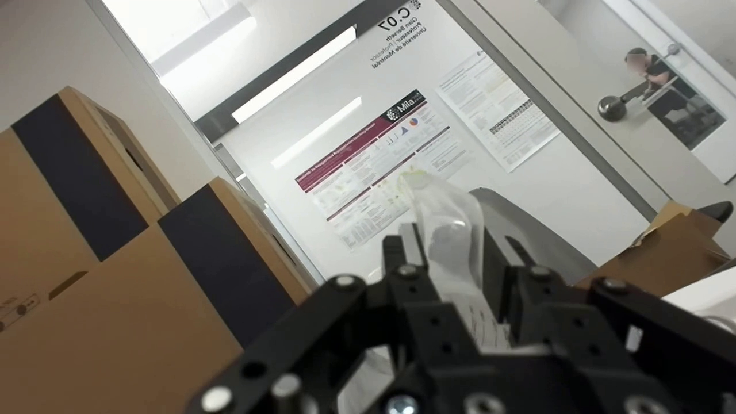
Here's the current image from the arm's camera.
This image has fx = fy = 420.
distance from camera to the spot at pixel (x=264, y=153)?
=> 2.32 m.
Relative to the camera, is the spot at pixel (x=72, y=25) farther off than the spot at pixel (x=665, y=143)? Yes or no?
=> Yes.
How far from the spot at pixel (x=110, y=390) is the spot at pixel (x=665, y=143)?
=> 1.84 m.
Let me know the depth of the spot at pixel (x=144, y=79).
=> 1.76 m.
